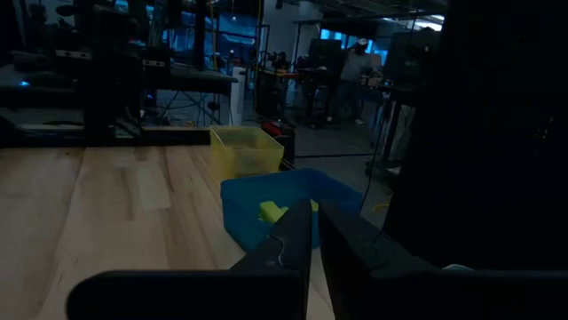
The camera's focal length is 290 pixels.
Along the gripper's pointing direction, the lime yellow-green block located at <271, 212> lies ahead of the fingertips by 27.0 cm.
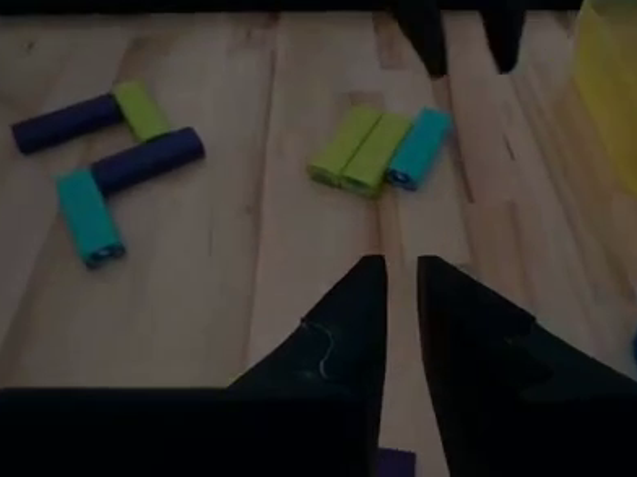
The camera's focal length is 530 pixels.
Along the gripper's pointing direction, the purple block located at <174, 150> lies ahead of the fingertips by 26.6 cm.
